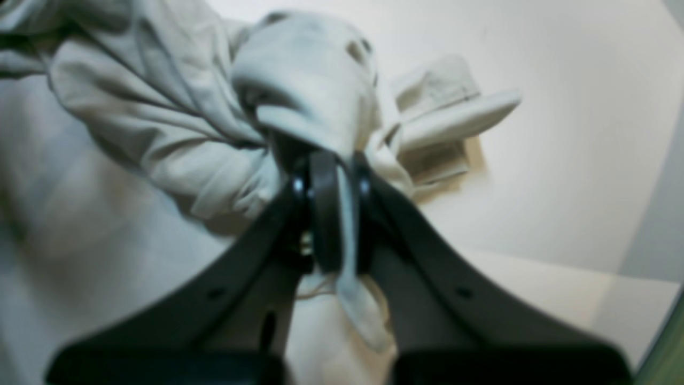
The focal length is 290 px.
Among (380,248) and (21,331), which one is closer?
(380,248)

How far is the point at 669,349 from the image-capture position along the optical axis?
0.887ft

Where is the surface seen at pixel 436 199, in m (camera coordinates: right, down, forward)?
(0.074, 0.005, 0.230)

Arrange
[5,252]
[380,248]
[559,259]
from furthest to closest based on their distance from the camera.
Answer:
[559,259], [5,252], [380,248]

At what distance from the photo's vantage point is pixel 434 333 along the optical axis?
61 millimetres

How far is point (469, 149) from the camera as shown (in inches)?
9.18

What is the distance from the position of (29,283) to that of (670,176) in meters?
0.522

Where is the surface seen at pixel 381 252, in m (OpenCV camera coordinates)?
(0.012, 0.018, 0.089)

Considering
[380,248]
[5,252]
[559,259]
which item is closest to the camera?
[380,248]

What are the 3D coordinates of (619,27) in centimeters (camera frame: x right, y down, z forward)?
(24.6, -14.8, 25.6)

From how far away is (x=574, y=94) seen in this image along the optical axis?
0.815 feet

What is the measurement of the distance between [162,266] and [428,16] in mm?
266

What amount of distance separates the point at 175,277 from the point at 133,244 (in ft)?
0.117

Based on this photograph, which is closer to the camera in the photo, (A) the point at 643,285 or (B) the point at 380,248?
(B) the point at 380,248

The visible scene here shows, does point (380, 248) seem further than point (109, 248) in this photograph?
No

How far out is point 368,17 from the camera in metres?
0.217

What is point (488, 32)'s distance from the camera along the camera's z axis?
0.768ft

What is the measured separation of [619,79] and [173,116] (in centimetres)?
35.6

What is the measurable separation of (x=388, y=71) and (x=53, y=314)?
28.3cm

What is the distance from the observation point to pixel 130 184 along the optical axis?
19.3 cm

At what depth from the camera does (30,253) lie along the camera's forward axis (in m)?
0.186

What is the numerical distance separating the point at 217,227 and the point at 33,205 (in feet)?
0.378

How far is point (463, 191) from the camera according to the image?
233 mm
